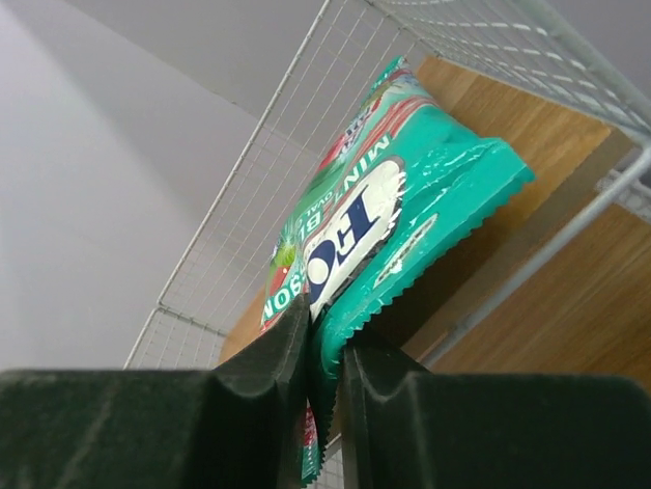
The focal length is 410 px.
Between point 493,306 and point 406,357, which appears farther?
point 493,306

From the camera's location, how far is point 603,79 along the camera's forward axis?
91mm

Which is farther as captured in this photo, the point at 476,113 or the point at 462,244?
the point at 476,113

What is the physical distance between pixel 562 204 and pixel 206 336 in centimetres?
33.5

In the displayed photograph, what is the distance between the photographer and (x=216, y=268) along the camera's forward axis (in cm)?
64.2

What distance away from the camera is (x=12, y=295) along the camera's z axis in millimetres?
542

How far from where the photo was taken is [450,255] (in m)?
0.132

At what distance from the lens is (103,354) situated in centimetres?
57.5

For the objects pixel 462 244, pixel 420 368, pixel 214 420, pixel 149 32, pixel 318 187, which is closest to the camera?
pixel 214 420

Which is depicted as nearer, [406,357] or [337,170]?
[406,357]

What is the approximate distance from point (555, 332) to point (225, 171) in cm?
53.7

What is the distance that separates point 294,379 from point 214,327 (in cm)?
31.7

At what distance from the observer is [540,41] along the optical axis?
0.097 meters

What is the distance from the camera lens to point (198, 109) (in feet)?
2.162

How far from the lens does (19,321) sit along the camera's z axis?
54.2 centimetres

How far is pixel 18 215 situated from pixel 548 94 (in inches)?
25.52

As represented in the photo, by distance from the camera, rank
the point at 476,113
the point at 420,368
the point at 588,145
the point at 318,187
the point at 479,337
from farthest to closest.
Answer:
the point at 479,337 > the point at 318,187 > the point at 476,113 > the point at 588,145 > the point at 420,368

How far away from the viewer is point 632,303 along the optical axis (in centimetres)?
23.4

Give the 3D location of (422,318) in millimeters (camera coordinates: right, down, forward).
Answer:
(31, 23, 129)

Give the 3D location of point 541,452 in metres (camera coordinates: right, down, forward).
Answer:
(0.016, 0.015, 0.029)

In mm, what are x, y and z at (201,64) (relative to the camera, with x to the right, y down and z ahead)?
(-197, -285, 649)

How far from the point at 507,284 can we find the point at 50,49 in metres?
0.712

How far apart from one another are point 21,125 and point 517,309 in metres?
0.661
